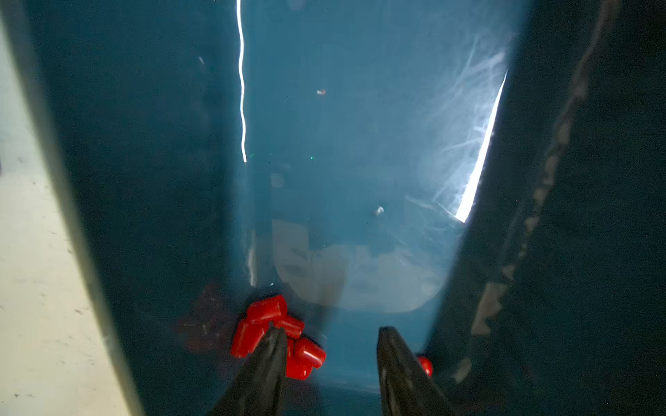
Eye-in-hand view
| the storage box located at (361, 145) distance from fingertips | 8 cm |
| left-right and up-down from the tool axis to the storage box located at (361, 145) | right by 1 cm, then up by 6 cm |
